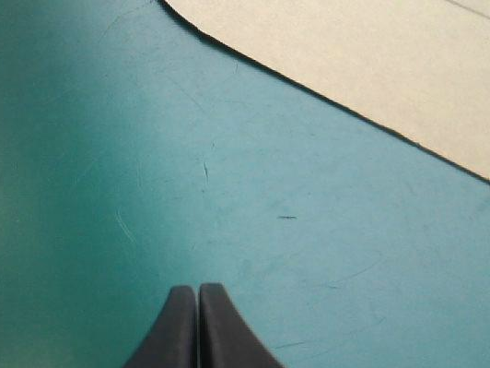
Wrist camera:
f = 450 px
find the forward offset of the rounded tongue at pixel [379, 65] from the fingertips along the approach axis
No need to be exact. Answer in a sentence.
The forward distance from the fingertips along the approach axis to the rounded tongue at pixel [379, 65] is 16cm.
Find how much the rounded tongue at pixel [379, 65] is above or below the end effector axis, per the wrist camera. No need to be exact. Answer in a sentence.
To bring the jaws onto the rounded tongue at pixel [379, 65] vertically in the wrist view, the gripper should travel 5cm up.
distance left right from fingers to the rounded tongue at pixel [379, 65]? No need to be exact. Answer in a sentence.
For the fingers to line up with the rounded tongue at pixel [379, 65], the hand should shift 10cm right.
